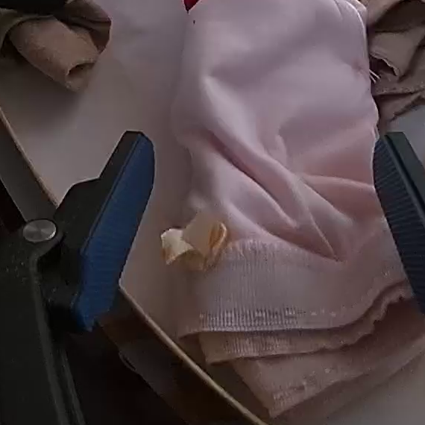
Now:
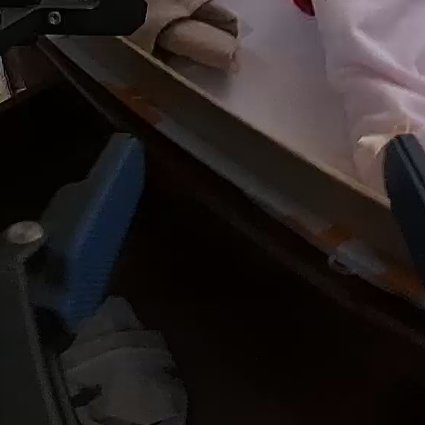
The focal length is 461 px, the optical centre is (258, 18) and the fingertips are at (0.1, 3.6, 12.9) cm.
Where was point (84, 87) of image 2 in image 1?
out of view
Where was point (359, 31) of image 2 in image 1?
[210, 78]
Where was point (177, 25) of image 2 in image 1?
[31, 23]
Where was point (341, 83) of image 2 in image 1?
[181, 137]
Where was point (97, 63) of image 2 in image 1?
out of view
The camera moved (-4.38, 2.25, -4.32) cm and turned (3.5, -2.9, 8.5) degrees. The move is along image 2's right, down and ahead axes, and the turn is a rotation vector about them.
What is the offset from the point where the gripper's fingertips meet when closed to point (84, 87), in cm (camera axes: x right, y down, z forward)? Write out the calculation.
Match in image 1: out of view, so can't triangulate
Depth by eye ≈ 22.6 cm
Right of the camera ≈ -9.1 cm
Down from the camera ≈ 3.6 cm
Offset = (right, down, depth) − fingertips = (-9.1, 3.6, 22.6) − (0.1, 3.6, 12.9) = (-9.2, 0.0, 9.7) cm
Would the fingertips close on that exact spot? no
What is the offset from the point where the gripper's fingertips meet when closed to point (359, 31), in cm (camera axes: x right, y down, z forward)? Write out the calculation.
Match in image 1: (210, 78)
Lens distortion: small
Corrected for the turn = (210, 78) rotated by (-3.5, 2.9, -8.5) degrees = (245, 111)
Shift in x = 245 − 359 = -114 px
Pixels from centre = 245 − 258 = -13 px
Depth = (focal length × move right − pixels from centre × move ahead) / shift = (461 × (-4.38) − (-13) × (-4.32)) / (-114) = (-2019.18 − 56.16) / (-114) = -2075.34 / (-114) = 18.2 cm
Right of the camera = (x − centre x) × depth / focal length = (359 − 258) × 18.2 / 461 = 4.0 cm
Down from the camera = (y − centre y) × depth / focal length = (31 − 18) × 18.2 / 461 = 0.5 cm
Offset = (right, down, depth) − fingertips = (4.0, 0.5, 18.2) − (0.1, 3.6, 12.9) = (3.9, -3.1, 5.3) cm
Would the fingertips close on that exact spot? no
